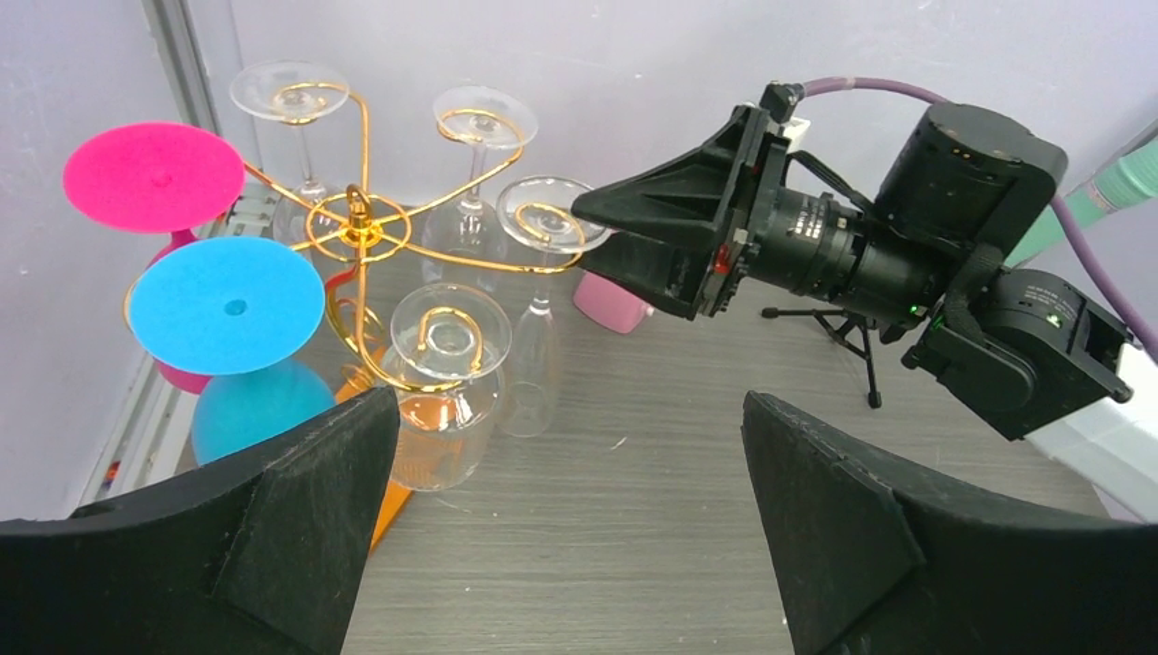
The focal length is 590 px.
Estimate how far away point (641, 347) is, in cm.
74.5
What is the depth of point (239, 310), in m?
0.256
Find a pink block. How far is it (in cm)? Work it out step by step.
Location: (613, 307)
Opposite edges: (576, 288), (641, 321)
Size in the image = sqrt((641 - 576)**2 + (321 - 288)**2) = 73 px
True size ~ 9.0 cm
Distance = focal length * true size / size in the image = 590 * 9.0 / 73 = 72.7 cm
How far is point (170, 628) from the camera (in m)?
0.067
